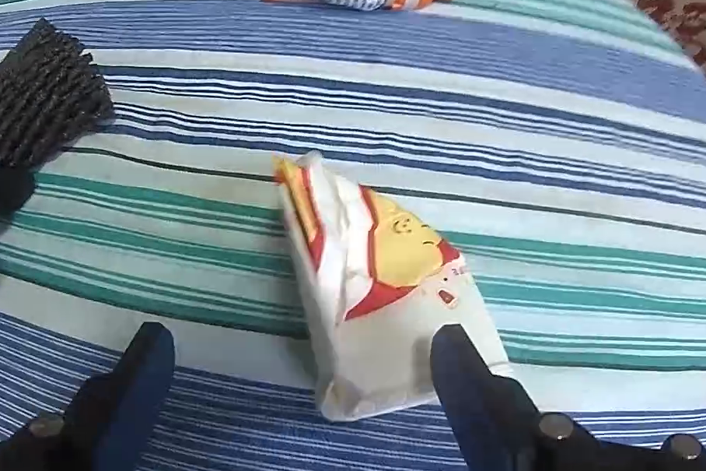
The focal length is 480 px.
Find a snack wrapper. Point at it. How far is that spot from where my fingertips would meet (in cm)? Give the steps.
Where the fingertips would meet: pixel (304, 331), depth ≈ 12.9 cm
Snack wrapper: pixel (379, 279), depth ≈ 12.4 cm
Ahead = object depth - fingertip depth = 12.4 - 12.9 = -0.5 cm
Right of the fingertips ≈ 2.0 cm
Down from the fingertips ≈ -1.5 cm
Total distance = √(ahead² + right² + down²) = √((-0.5)² + 2.0² + (-1.5)²) = 2.5 cm
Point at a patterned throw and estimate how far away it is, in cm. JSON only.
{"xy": [526, 114], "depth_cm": 18.8}
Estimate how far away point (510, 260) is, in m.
0.15
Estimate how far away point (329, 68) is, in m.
0.21
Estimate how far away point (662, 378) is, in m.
0.12
